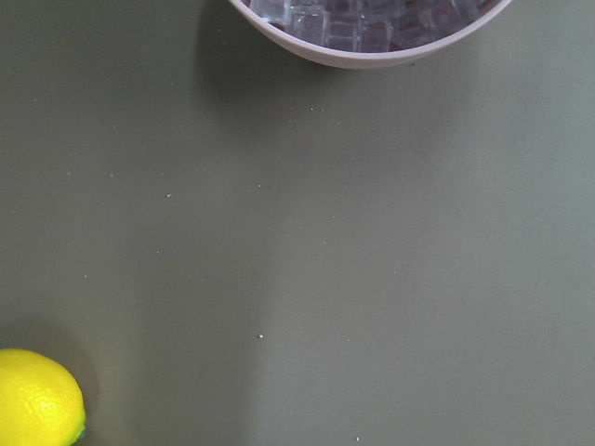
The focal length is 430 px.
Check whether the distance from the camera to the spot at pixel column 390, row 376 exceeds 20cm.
yes
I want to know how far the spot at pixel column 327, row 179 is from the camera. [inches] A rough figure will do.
13in
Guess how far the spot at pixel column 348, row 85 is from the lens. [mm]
319mm
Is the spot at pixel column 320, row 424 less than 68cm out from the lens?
yes
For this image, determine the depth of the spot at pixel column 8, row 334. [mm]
328mm
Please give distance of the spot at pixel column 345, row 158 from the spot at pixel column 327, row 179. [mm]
21mm
